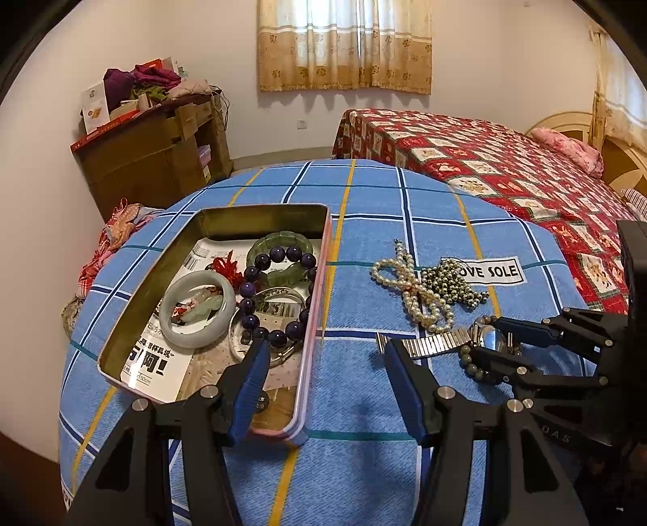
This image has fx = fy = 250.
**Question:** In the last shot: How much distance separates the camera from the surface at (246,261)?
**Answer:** It's roughly 24.3 cm from the lens.

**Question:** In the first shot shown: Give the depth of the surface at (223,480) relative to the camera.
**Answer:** Somewhere near 4.2 cm.

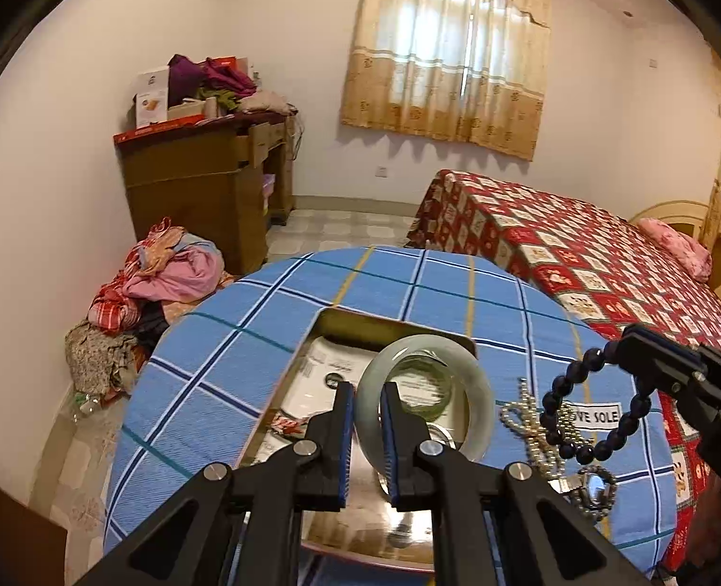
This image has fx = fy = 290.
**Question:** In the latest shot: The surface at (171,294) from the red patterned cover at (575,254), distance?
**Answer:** 125.6 cm

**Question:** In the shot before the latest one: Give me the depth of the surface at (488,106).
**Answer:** I'd estimate 168.6 cm.

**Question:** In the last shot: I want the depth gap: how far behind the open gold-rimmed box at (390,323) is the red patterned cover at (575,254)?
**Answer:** It's 32.0 cm deeper.

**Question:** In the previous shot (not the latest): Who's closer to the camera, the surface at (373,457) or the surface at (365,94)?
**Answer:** The surface at (373,457), by the look of it.

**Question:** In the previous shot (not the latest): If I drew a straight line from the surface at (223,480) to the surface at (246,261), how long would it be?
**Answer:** Approximately 21.9 cm.

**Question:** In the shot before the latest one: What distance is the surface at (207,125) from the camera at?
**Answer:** It's roughly 136.5 cm from the lens.

